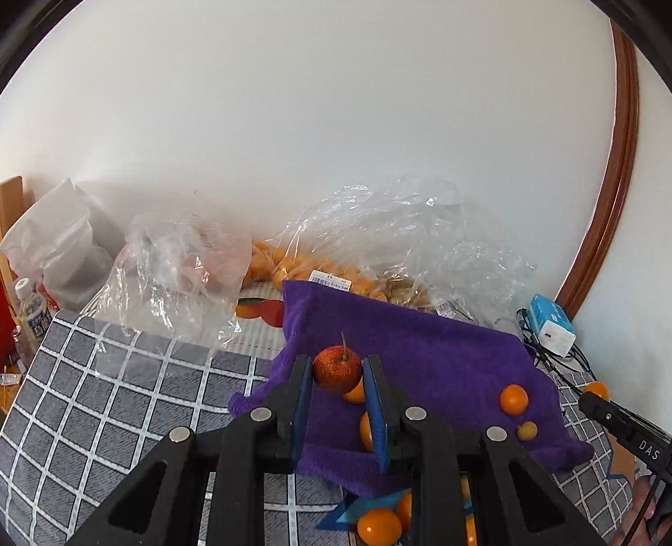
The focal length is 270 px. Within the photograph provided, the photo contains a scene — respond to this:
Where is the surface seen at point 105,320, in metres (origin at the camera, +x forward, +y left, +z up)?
(0.203, 0.243, -0.043)

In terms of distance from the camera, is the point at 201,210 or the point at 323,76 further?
the point at 201,210

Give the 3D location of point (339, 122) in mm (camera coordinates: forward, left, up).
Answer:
(365, -4, 231)

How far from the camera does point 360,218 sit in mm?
388

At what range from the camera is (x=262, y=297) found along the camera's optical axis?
352 millimetres

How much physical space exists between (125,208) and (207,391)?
411 millimetres

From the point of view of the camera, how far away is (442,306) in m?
0.37

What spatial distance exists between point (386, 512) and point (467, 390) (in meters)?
0.19

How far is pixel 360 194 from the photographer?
35.6 cm

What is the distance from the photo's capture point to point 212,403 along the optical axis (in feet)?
0.64

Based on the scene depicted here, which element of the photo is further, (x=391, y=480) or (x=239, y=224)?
(x=239, y=224)

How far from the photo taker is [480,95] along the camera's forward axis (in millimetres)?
341

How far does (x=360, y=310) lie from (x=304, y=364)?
0.23 metres

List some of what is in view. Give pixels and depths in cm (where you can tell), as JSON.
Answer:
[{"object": "purple towel", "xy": [428, 353], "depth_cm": 31.6}, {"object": "bottle", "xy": [32, 312]}, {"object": "small red apple", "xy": [336, 369], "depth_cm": 11.3}]

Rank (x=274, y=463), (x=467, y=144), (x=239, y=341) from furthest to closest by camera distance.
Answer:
(x=467, y=144) > (x=239, y=341) > (x=274, y=463)

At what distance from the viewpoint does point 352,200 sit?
14.24 inches

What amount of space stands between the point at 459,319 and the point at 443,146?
0.918ft

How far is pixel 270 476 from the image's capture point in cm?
15.4
